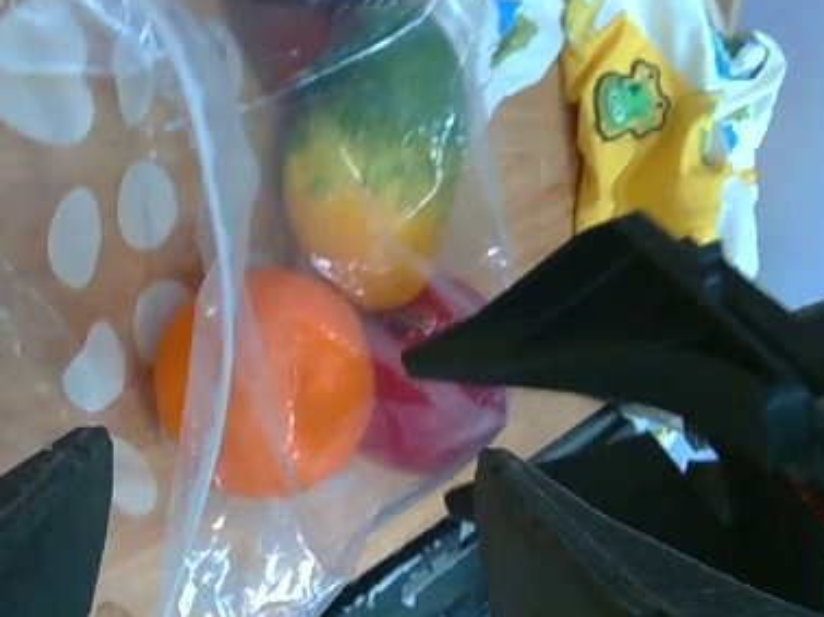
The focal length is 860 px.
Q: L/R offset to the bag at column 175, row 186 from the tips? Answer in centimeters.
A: 4 cm to the left
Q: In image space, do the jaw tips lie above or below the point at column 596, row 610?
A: Above
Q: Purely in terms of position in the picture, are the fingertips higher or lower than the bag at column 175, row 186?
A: Lower
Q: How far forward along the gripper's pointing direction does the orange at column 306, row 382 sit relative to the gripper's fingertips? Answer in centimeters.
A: 8 cm
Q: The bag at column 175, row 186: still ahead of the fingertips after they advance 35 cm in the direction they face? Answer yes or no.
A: No
